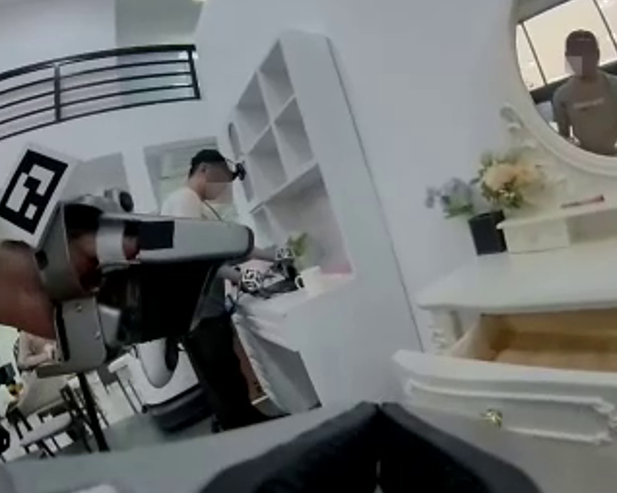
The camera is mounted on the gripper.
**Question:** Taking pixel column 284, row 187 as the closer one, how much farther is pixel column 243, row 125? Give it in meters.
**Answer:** Approx. 0.28 m

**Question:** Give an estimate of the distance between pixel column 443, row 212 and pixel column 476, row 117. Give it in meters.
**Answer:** Approx. 0.38 m

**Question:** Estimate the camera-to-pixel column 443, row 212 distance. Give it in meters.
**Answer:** Approx. 1.04 m

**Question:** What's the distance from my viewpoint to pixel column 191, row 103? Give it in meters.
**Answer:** Approx. 3.21 m

